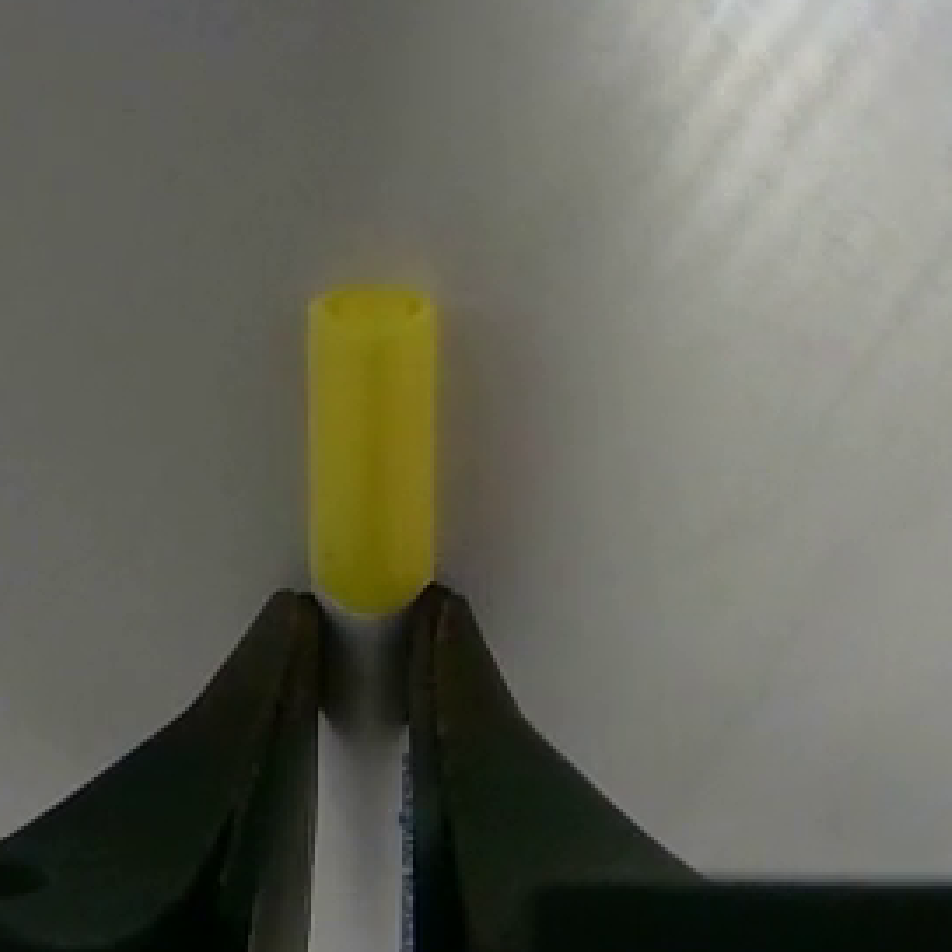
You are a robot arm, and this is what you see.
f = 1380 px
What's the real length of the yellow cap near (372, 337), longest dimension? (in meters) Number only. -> 0.032
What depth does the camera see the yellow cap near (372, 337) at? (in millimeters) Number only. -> 126
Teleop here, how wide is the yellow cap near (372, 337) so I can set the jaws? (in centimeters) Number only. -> 1.2
